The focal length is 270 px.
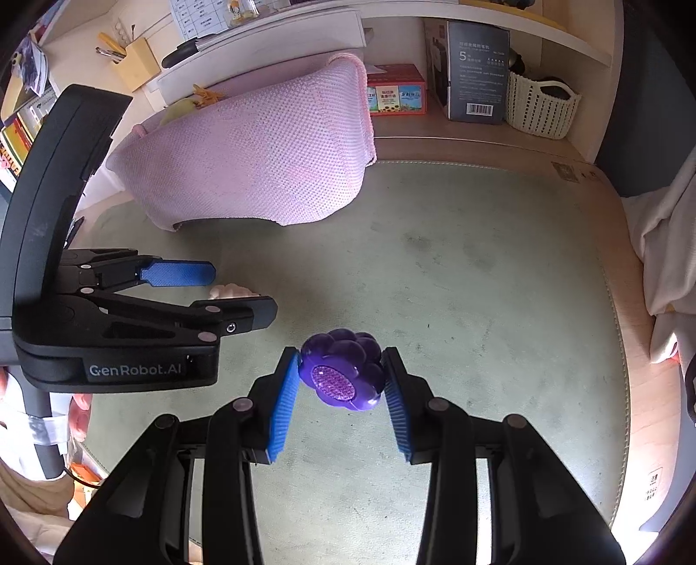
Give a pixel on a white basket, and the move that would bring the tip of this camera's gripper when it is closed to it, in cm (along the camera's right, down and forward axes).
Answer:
[542, 104], offset (23.7, -25.5, 7.3)

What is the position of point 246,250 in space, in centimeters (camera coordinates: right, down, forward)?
(-8.1, -2.7, 20.7)

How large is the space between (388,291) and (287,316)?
0.068m

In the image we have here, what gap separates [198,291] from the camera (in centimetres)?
19.7

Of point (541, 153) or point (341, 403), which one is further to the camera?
point (541, 153)

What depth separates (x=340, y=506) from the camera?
111 mm

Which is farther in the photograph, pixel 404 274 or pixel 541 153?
pixel 541 153

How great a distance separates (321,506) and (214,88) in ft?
1.198

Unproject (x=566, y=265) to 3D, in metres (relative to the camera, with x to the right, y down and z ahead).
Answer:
(0.170, -0.014, 0.155)

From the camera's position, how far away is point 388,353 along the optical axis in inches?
4.39

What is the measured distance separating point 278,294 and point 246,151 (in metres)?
0.099

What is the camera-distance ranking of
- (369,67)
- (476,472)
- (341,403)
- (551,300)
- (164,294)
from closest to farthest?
(476,472) < (341,403) < (551,300) < (164,294) < (369,67)

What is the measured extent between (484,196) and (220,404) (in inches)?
10.16

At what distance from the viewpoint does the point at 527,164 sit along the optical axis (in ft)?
0.709

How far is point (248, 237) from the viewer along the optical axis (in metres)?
0.214

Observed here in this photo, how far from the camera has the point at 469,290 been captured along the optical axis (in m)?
0.161

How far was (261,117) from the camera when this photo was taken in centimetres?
12.1

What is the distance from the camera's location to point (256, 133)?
0.132 metres
